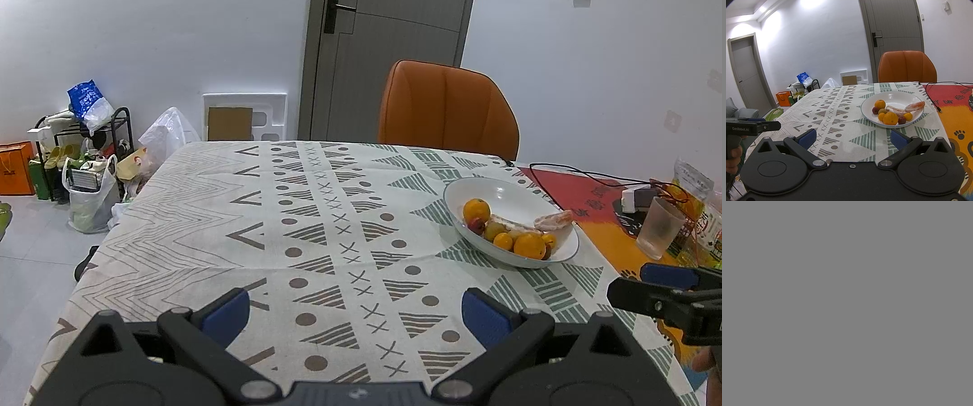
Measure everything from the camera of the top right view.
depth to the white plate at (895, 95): 422 mm
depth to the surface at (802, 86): 2037 mm
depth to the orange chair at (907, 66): 804 mm
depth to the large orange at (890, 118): 300 mm
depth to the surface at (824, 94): 649 mm
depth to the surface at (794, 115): 482 mm
